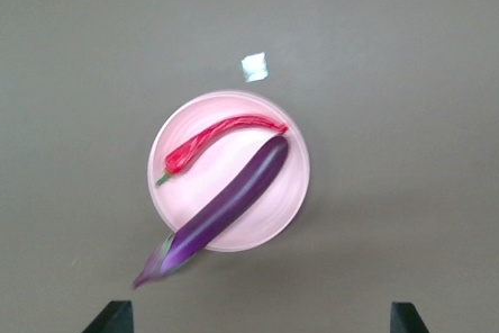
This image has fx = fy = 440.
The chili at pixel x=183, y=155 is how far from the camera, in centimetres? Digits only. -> 54.2
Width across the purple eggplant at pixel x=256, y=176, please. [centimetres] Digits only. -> 3.7
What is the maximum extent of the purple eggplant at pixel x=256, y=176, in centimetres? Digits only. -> 23.4
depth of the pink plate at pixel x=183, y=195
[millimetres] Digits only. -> 562
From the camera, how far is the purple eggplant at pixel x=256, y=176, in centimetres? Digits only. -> 53.1
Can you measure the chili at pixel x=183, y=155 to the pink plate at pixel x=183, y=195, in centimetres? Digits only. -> 5.5
